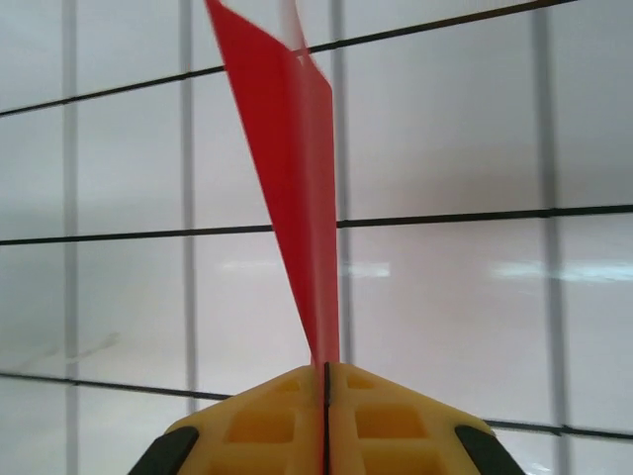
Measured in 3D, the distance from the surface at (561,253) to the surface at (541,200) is 26 millimeters.
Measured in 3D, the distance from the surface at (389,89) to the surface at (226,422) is 185 millimeters.
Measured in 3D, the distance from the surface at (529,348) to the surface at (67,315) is 291 millimeters.
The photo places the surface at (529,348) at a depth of 181 millimeters.
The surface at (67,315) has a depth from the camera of 274 millimeters.
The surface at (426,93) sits 198 millimeters from the camera.
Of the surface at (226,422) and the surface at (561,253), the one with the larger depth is the surface at (561,253).
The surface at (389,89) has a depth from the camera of 204 millimeters.
